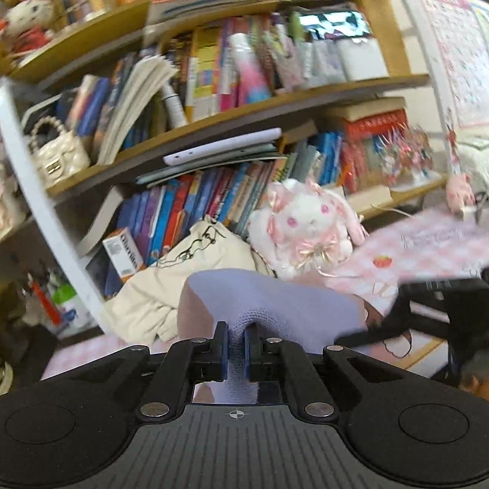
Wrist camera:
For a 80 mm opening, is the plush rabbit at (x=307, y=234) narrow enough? no
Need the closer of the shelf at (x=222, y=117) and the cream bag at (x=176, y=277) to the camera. the shelf
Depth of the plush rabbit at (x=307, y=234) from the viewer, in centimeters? 47.5 cm
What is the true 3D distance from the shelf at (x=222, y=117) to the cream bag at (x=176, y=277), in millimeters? 315 mm
